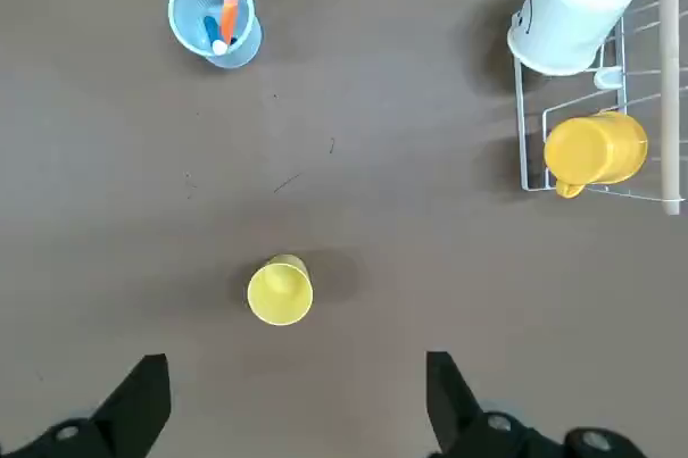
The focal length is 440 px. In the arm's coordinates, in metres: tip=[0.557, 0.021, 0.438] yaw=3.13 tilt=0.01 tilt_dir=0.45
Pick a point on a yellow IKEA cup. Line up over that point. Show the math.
Yellow IKEA cup: pixel (601, 148)
Spot straight below the gripper: (324, 202)
Gap right in the image ~ 0.263 m
Gap up in the image ~ 0.071 m
Image right, in the arm's axes = (cos(yaw), sin(yaw)) = (cos(3.13), sin(3.13)) = (-1.000, 0.012)
Image up, in the arm's axes = (-sin(yaw), cos(yaw)) = (-0.012, -1.000)
Move = gap right * image right + gap up * image up = 0.263 * (-1.000, 0.012) + 0.071 * (-0.012, -1.000) = (-0.264, -0.068) m
New position = tip + move = (0.557, 0.021) + (-0.264, -0.068) = (0.293, -0.047) m
Length of the move = sqrt((-0.264)**2 + (-0.068)**2) = 0.273 m
Lined up before the move (within 0.02 m)? 0.273 >= 0.02, so no
